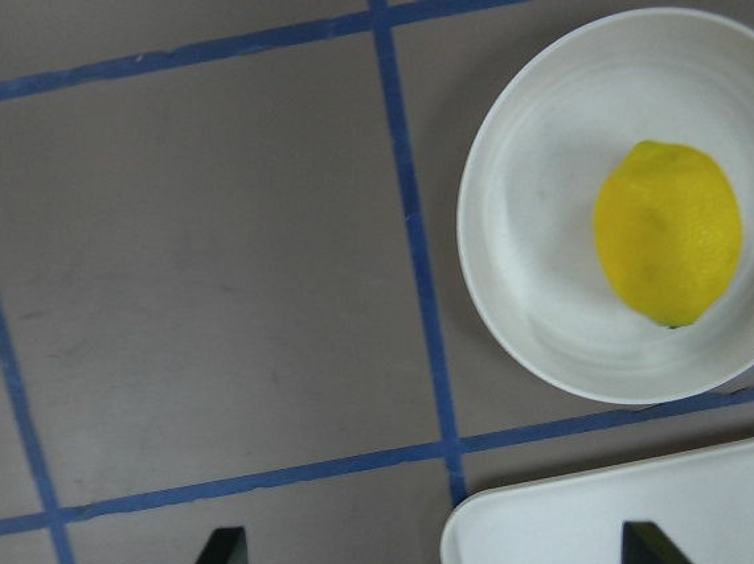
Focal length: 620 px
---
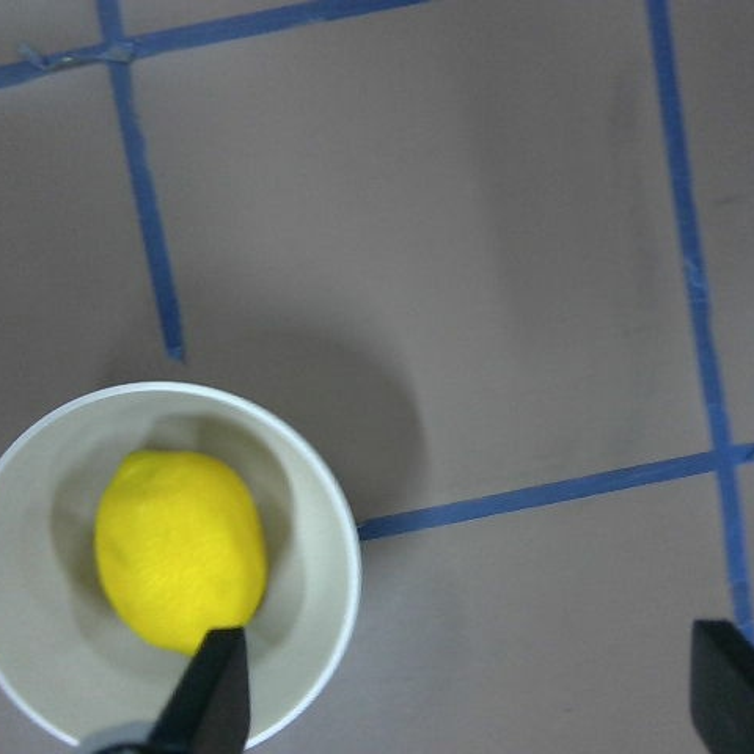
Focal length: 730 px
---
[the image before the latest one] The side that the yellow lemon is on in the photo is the right.
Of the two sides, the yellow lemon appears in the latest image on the left.
